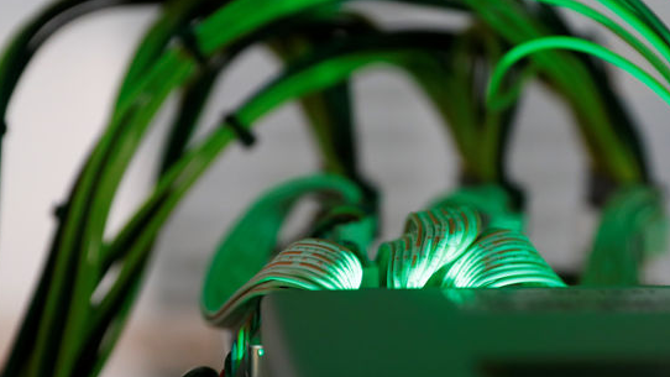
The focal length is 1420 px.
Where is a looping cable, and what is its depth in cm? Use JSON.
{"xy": [294, 276], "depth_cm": 34.8}
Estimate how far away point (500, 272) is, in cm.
35.5
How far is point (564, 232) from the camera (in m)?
0.543
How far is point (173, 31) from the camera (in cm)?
47.6
